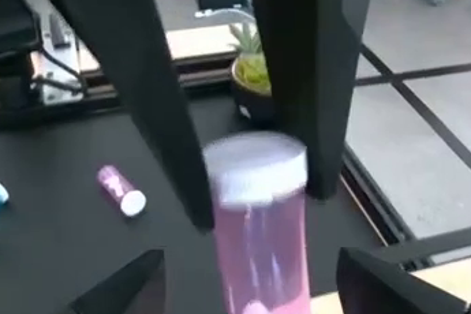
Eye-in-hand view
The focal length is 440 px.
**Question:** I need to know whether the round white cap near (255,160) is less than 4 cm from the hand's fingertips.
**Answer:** yes

